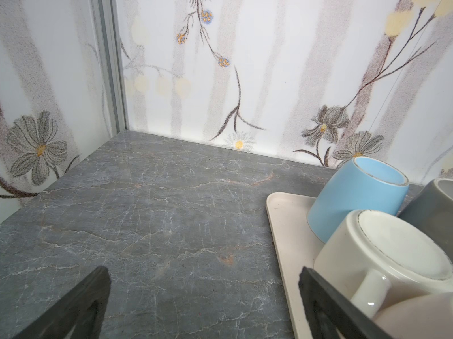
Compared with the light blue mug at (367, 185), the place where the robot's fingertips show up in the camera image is lower.
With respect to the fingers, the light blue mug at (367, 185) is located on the right.
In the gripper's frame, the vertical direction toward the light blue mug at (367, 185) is down.
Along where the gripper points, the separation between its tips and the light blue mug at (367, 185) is 119 mm.
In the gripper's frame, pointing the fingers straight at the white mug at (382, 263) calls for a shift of 145 mm right and 47 mm down.
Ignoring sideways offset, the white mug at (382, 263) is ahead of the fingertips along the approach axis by 43 mm.
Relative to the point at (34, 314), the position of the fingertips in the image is higher.
